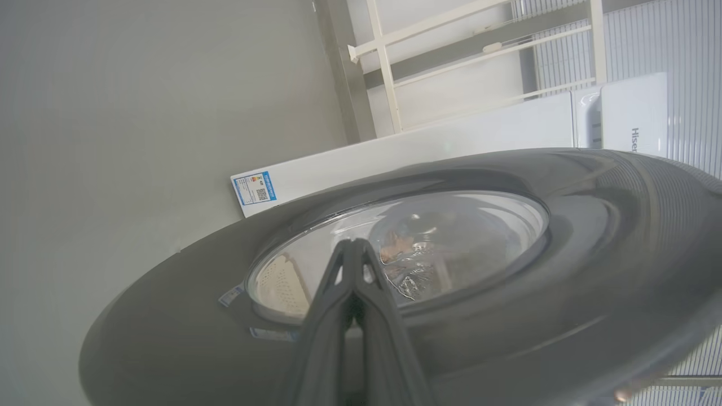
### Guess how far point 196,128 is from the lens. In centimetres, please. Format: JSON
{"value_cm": 58.5}

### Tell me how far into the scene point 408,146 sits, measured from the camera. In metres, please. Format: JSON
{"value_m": 0.447}

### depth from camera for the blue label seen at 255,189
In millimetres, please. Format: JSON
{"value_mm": 585}

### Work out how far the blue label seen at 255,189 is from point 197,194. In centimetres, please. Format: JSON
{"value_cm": 12.3}

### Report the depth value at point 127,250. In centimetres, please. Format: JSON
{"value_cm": 43.8}

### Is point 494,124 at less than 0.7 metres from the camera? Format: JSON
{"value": true}

